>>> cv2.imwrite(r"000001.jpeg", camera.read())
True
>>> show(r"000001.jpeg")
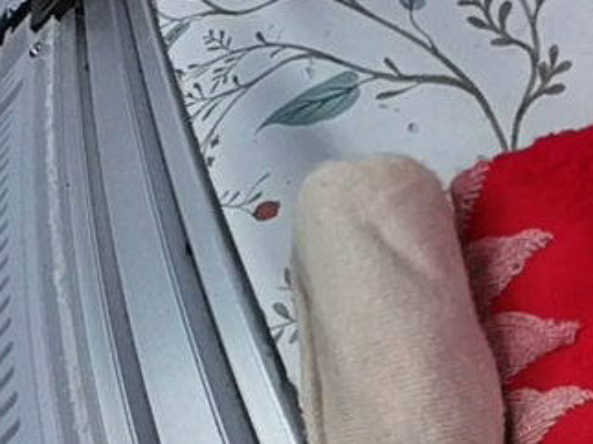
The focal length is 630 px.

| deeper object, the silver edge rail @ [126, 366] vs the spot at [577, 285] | silver edge rail @ [126, 366] |
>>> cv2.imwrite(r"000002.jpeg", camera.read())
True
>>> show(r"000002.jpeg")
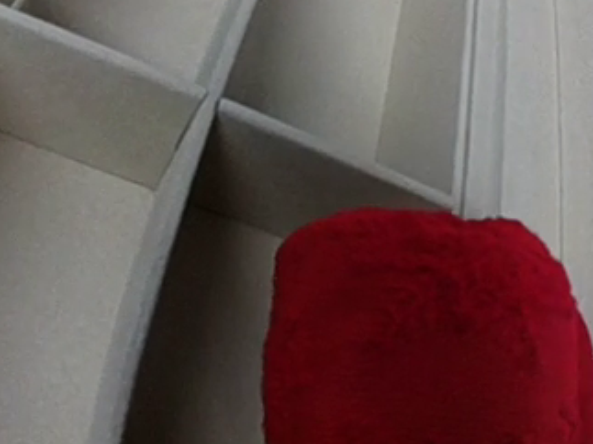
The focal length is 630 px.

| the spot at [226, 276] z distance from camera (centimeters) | 15.8 |
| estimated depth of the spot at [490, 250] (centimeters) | 7.9 |
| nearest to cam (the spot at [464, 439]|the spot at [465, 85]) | spot at [464, 439] |
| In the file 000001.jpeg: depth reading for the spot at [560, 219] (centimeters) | 9.3 |
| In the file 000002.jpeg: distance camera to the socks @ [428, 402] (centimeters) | 7.0 |
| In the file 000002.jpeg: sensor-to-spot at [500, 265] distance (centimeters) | 7.8 |
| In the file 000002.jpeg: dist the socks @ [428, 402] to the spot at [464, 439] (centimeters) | 0.6 |
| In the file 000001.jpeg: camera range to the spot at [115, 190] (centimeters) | 21.4 |
